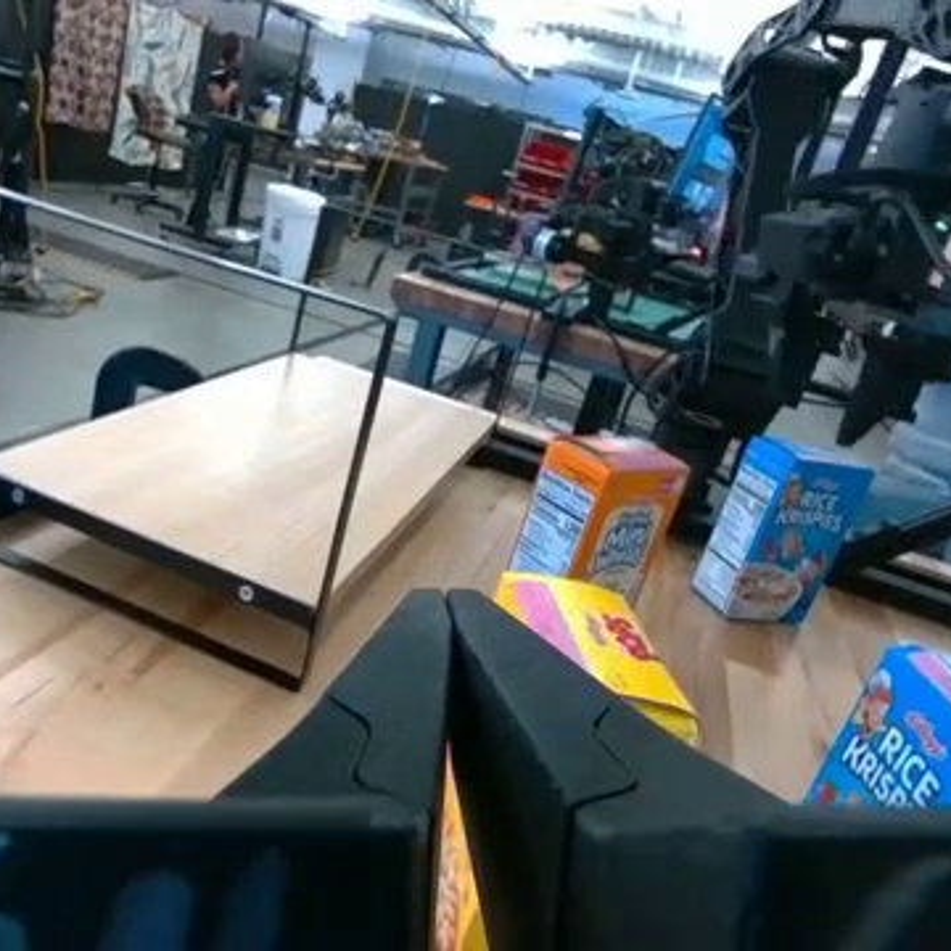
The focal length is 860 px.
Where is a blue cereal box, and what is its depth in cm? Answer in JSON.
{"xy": [801, 487], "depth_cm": 55.4}
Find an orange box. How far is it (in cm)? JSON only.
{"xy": [608, 487], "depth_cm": 43.6}
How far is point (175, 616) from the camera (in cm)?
42.5
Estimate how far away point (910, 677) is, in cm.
28.9
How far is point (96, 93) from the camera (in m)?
3.666
